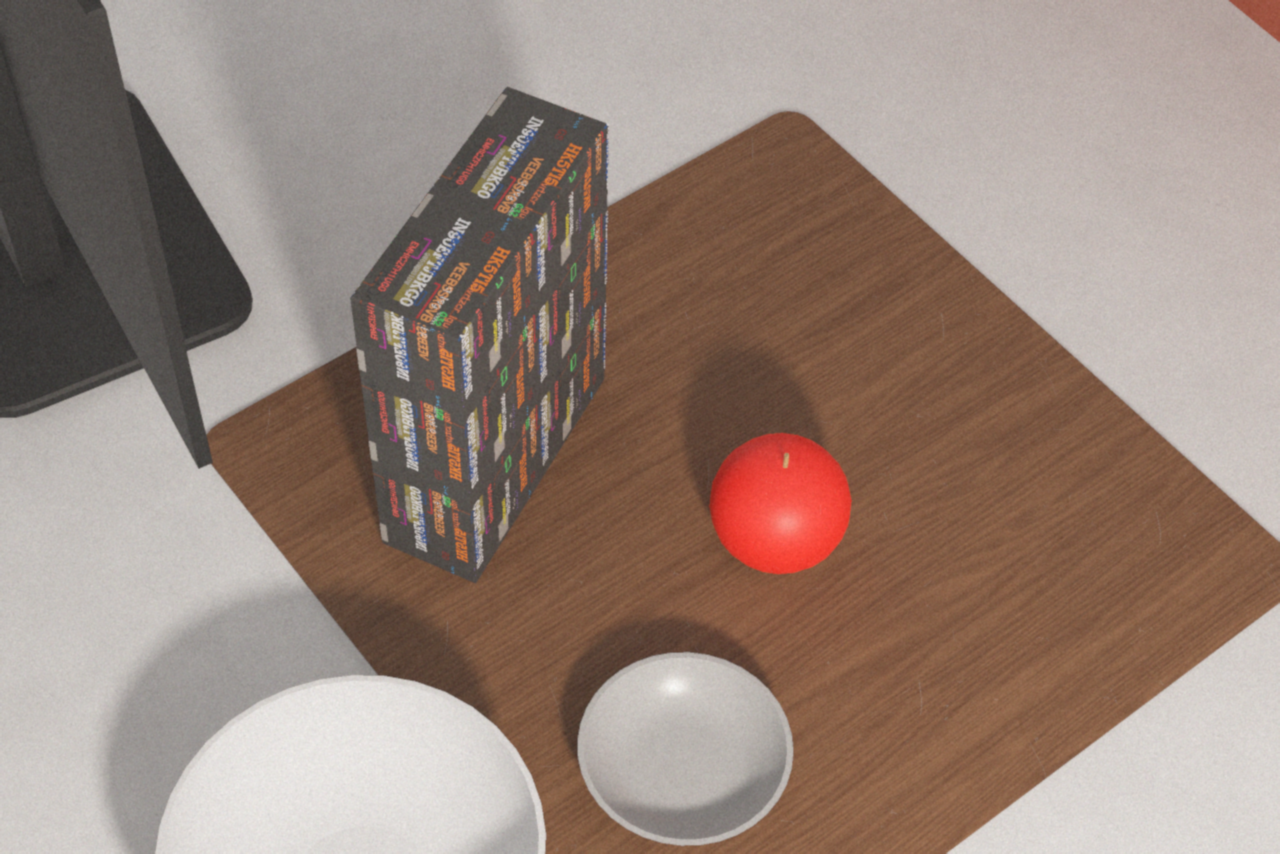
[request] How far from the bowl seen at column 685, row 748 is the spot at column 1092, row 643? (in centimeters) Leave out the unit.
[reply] 22.7
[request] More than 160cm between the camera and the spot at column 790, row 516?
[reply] No.
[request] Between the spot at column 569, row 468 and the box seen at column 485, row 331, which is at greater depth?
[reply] spot at column 569, row 468
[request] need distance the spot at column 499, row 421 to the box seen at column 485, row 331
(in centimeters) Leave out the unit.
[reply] 8.3
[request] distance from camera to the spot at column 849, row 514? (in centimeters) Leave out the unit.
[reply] 114.5
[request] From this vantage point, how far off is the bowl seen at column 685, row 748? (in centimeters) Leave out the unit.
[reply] 110.1
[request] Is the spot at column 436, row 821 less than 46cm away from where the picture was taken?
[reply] No.
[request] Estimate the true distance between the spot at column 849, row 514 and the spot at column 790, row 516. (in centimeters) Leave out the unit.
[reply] 4.2
